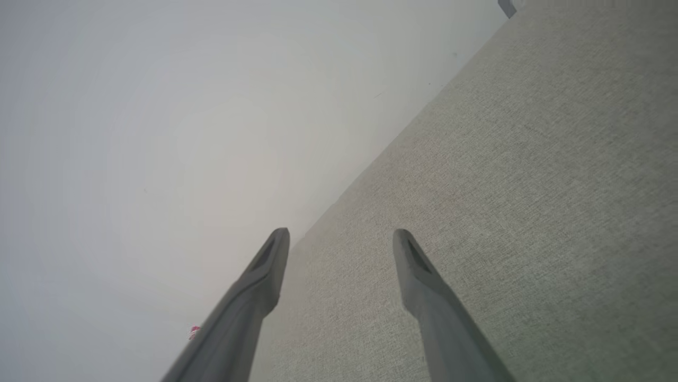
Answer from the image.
Input: How far off is the spot at pixel (629, 50) from whoever took this picture?
Output: 16.3 cm
Input: Looking at this photo, what's the depth of the spot at pixel (330, 343)?
Output: 25.0 cm
Input: Of the spot at pixel (425, 197) and the spot at pixel (489, 287), which one is farther from the camera?
Output: the spot at pixel (425, 197)
Input: What's the depth of the spot at pixel (93, 183) in this frame?
Output: 60.4 cm
Input: What's the camera depth reading for the spot at pixel (235, 249)?
Output: 75.1 cm
